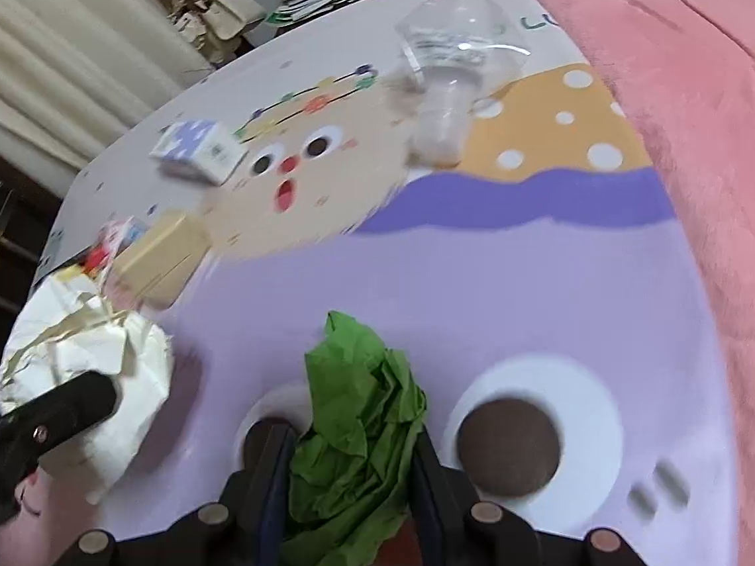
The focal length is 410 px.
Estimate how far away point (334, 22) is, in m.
0.311
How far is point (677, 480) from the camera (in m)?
0.098
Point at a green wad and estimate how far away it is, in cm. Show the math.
Pixel: (353, 471)
Opposite edges: (290, 471), (407, 488)
Span in the image = sqrt((407 - 290)^2 + (488 - 471)^2) = 118 px
Actual span ≈ 3.0 cm
Distance = focal length * actual span / span in the image = 410 * 3.0 / 118 = 10.4 cm
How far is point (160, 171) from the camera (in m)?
0.342
